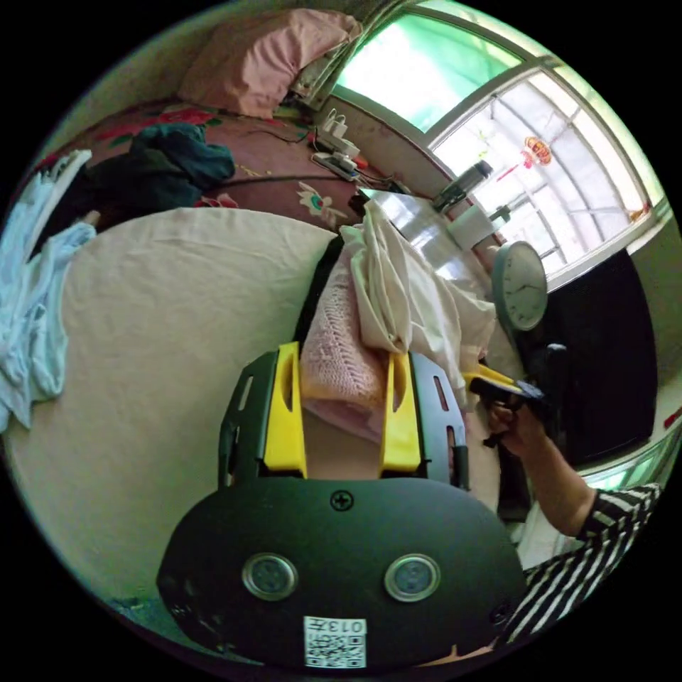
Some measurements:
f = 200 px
> How far off is pixel (x=251, y=318) from whoever took this picture?
approx. 0.183 metres
> Between pixel (x=404, y=230) and pixel (x=251, y=280), how far is it?
approx. 0.339 metres
> What's the depth of pixel (x=439, y=433) in this frame?
approx. 0.069 metres
> Straight-line distance, pixel (x=233, y=304) to pixel (x=439, y=433)?
approx. 0.197 metres
> Report the depth value at pixel (x=405, y=175).
approx. 0.716 metres
> what depth is pixel (x=233, y=304) at
approx. 0.177 metres
> distance from camera to pixel (x=248, y=280)?
approx. 0.193 metres
> Pixel (x=404, y=230) — depth?
approx. 0.372 metres
